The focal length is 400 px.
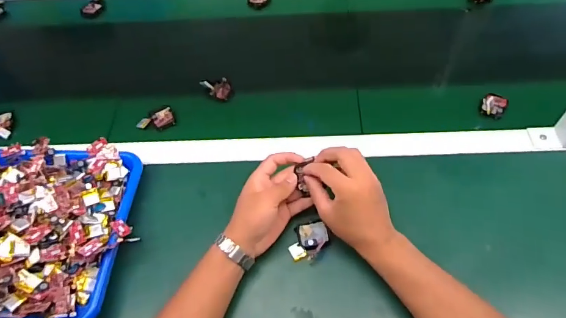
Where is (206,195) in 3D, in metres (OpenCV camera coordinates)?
(-0.114, 0.056, 0.605)

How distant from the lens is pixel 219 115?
25.79 inches

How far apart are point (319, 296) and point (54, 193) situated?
0.366 metres

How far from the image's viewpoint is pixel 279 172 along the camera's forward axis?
516 millimetres

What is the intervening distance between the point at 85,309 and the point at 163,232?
133 mm

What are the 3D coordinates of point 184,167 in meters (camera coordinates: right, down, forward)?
(-0.147, 0.013, 0.606)

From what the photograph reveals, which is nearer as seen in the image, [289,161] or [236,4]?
[289,161]

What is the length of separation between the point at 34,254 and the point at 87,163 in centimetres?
13.7

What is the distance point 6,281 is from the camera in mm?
487

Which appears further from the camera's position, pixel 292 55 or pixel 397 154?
pixel 292 55

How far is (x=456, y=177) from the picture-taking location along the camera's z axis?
568mm

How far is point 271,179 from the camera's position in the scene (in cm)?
51.6

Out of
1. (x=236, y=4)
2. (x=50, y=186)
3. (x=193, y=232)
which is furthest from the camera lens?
(x=236, y=4)

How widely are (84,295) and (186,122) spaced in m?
0.287

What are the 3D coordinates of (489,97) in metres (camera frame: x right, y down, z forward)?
(0.321, -0.096, 0.601)

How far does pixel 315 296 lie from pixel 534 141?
0.392 meters

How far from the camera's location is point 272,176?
0.518 m

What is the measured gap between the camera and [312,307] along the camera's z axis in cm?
47.8

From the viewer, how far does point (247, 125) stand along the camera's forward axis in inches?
25.68

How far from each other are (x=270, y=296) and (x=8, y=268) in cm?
31.5

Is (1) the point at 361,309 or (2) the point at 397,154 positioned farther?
(2) the point at 397,154

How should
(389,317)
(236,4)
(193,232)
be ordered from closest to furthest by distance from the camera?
(389,317) → (193,232) → (236,4)

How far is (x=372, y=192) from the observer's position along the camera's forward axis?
1.449 feet
